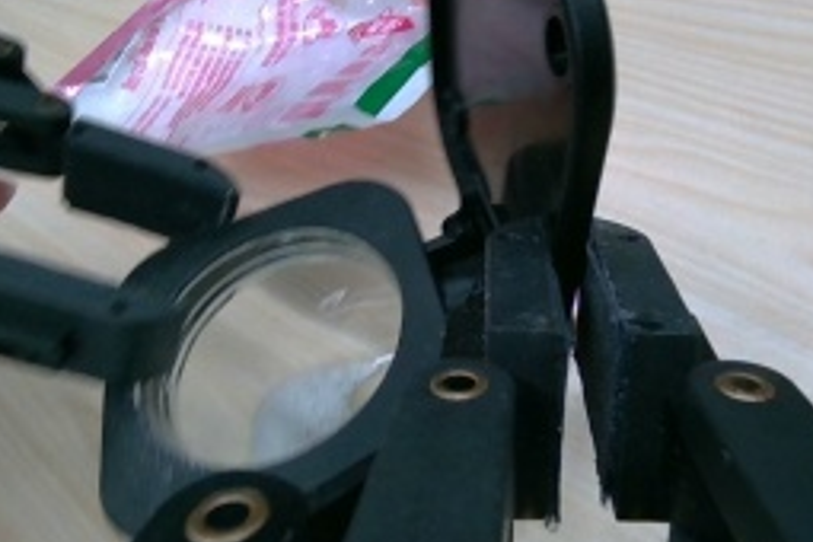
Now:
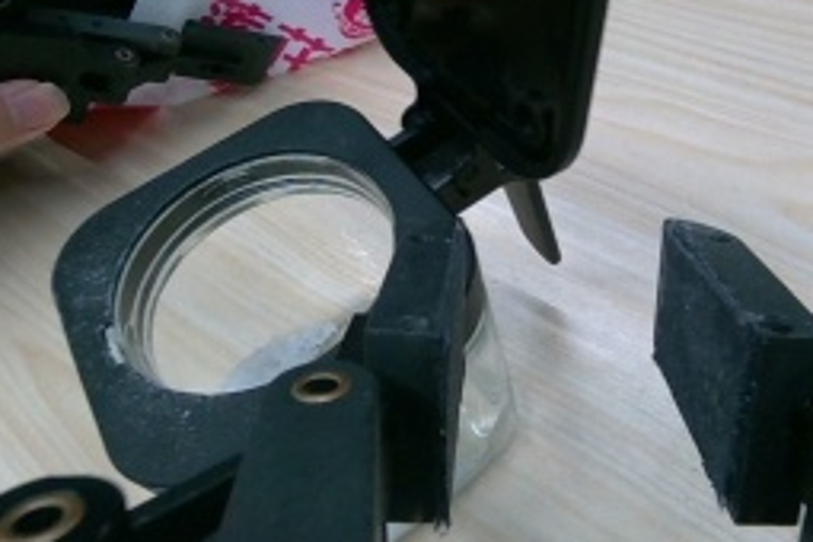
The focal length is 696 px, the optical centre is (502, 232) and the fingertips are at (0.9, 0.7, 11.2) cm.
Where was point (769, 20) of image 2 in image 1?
[791, 66]
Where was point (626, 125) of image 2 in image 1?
[652, 176]
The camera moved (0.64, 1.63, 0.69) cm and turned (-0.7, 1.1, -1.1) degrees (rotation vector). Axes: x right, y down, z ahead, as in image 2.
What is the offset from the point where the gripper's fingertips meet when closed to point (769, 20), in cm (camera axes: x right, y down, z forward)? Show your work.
Same point in image 1: (791, 66)
Lens distortion: small
With the camera's turn undone = (791, 66) rotated by (0.7, -1.1, 1.1) degrees = (779, 64)
Disparity in y = 64 - 20 = 44 px
Pixels from centre = 64 - 232 = -168 px
Depth = (focal length × move down - pixels from centre × move ahead) / disparity = (696 × 1.63 - (-168) × 0.69) / 44 = (1134.48 - (-115.92)) / 44 = 1250.4 / 44 = 28.4 cm
Right of the camera = (x - centre x) × depth / focal length = (769 - 502) × 28.4 / 696 = 10.9 cm
Down from the camera = (y - centre y) × depth / focal length = (20 - 232) × 28.4 / 696 = -8.7 cm
From the fingertips = (right, down, depth) - fingertips = (10.9, -8.7, 28.4) - (0.9, 0.7, 11.2) = (10.0, -9.4, 17.2) cm
Between the fingers? no
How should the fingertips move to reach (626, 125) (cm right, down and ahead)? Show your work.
Same point in image 1: (652, 176)
Lens distortion: small
With the camera's turn undone = (652, 176) rotated by (0.7, -1.1, 1.1) degrees = (639, 170)
Disparity in y = 170 - 125 = 45 px
Pixels from centre = 170 - 232 = -62 px
Depth = (focal length × move down - pixels from centre × move ahead) / disparity = (696 × 1.63 - (-62) × 0.69) / 45 = (1134.48 - (-42.78)) / 45 = 1177.26 / 45 = 26.2 cm
Right of the camera = (x - centre x) × depth / focal length = (626 - 502) × 26.2 / 696 = 4.7 cm
Down from the camera = (y - centre y) × depth / focal length = (125 - 232) × 26.2 / 696 = -4.0 cm
From the fingertips = (right, down, depth) - fingertips = (4.7, -4.0, 26.2) - (0.9, 0.7, 11.2) = (3.8, -4.7, 15.0) cm
Between the fingers? no
